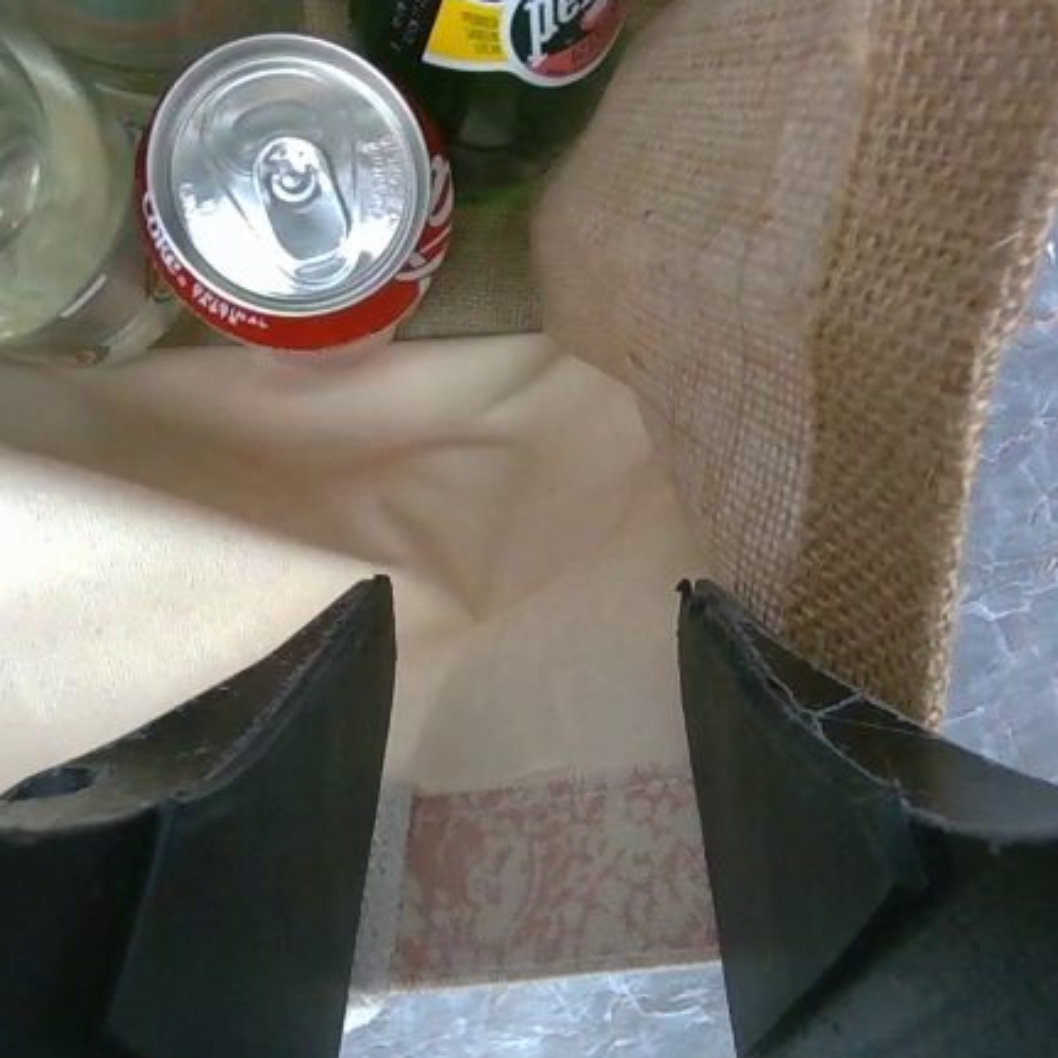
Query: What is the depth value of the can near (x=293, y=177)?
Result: 189 millimetres
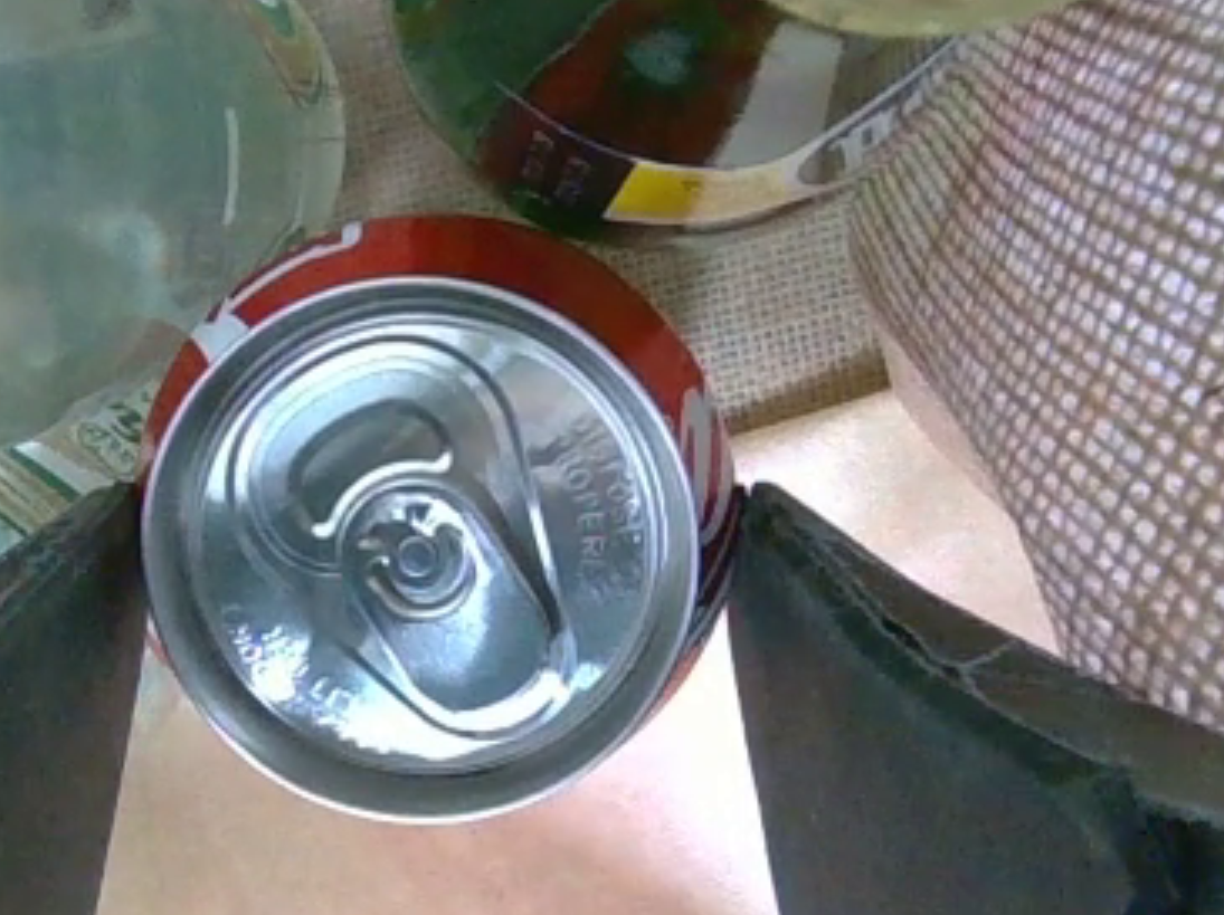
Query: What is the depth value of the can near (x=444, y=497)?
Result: 130 millimetres
